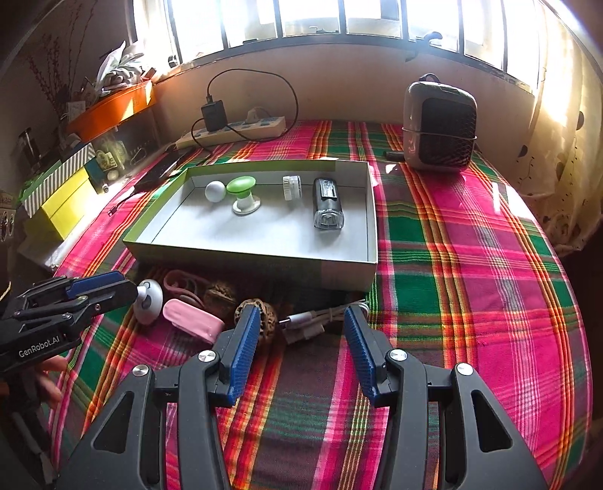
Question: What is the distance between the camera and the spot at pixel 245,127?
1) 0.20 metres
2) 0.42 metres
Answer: 2

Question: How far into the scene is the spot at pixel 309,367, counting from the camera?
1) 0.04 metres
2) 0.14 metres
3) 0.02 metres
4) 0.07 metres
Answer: 2

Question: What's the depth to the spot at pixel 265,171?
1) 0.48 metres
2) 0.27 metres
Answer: 2

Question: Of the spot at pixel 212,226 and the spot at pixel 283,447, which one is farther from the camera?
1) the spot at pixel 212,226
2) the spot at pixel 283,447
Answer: 1

